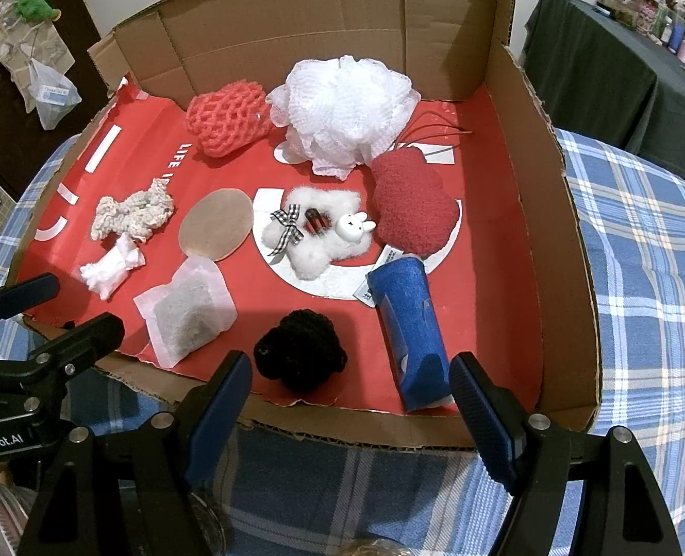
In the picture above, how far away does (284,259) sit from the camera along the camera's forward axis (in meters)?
0.186

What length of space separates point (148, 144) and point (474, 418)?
33.4 cm

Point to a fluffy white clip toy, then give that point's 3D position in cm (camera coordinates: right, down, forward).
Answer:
(320, 238), at (-1.2, -2.2, 17.4)

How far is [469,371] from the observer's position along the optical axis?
9.3 centimetres

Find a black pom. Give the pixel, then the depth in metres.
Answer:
(300, 351), 0.134 metres

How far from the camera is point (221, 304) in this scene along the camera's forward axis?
0.167 metres

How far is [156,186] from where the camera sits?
19.3 cm

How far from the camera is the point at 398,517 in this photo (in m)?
0.119

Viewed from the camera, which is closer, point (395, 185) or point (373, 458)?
point (373, 458)

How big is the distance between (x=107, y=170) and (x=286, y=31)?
0.203m

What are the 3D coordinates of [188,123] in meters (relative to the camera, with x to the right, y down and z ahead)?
(-0.113, -0.112, 0.194)

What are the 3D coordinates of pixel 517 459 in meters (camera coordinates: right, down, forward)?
(0.043, 0.045, 0.060)

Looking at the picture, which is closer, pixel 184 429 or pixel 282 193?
pixel 184 429

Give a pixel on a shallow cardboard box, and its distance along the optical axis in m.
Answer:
(563, 232), 0.105 m

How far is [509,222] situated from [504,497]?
0.148 meters

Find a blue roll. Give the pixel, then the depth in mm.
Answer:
(411, 335), 142 mm

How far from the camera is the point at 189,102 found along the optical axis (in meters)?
0.273

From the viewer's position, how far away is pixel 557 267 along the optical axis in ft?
0.357

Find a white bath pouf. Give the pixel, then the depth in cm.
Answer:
(346,109), 17.0 cm

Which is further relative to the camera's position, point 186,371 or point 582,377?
point 186,371

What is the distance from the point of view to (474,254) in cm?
17.4

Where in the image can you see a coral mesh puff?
(226, 117)

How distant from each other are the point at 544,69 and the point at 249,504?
1.168 m
